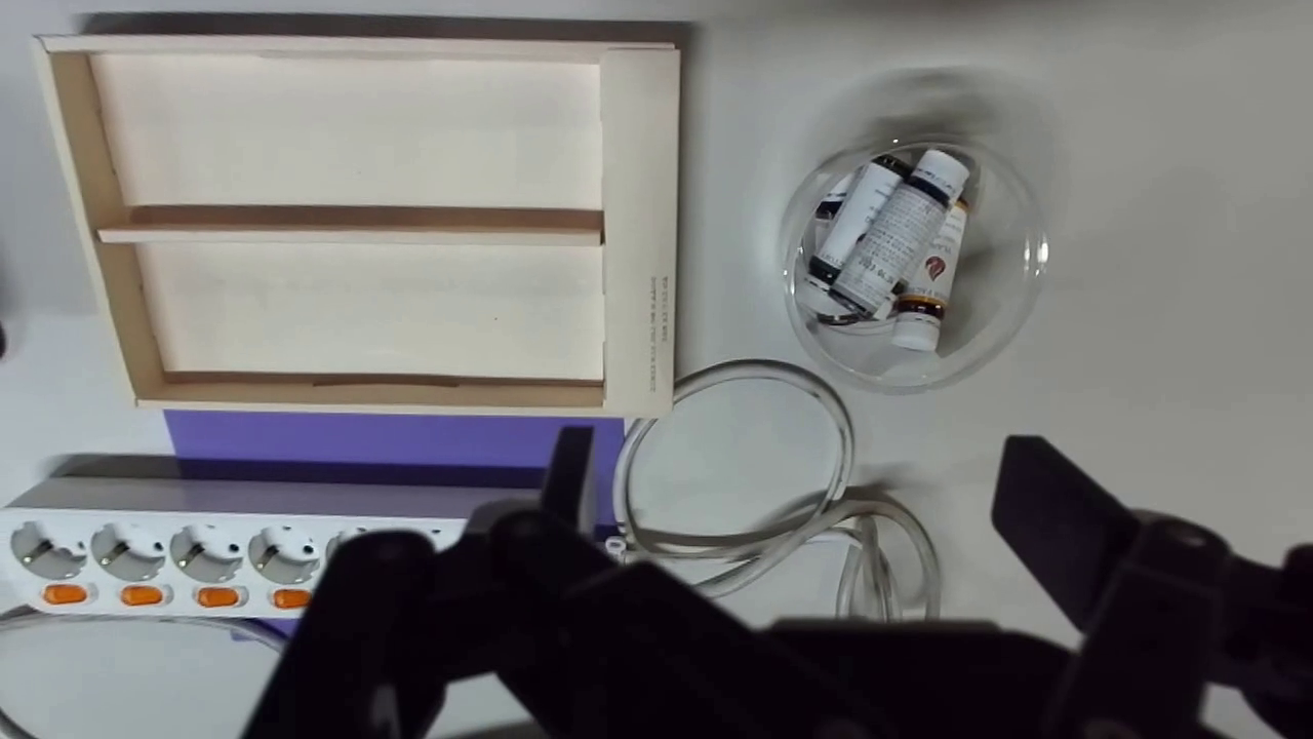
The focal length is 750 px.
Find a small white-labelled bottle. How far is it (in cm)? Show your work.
Pixel: (909, 219)
Edge pixels: (845, 306), (955, 159)
Size in pixels = sqrt((955 - 845)**2 + (306 - 159)**2) = 184 px
Real size ~ 7.9 cm
Depth = focal length * real size / size in pixels = 750 * 7.9 / 184 = 32.2 cm
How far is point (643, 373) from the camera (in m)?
0.395
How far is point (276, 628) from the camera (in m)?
0.478
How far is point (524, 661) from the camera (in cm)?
11.6
